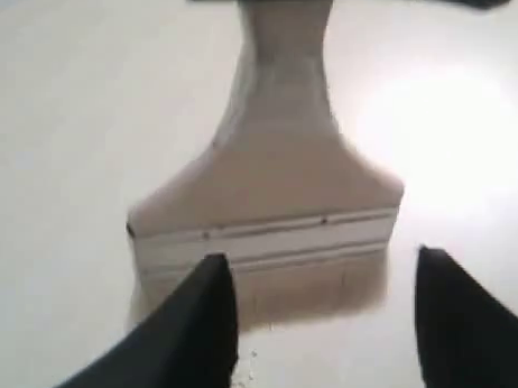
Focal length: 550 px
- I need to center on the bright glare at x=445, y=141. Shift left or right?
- right
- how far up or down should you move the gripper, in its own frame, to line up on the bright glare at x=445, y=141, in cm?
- down: 8.7 centimetres
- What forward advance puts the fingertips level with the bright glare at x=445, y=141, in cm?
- 32.8 centimetres
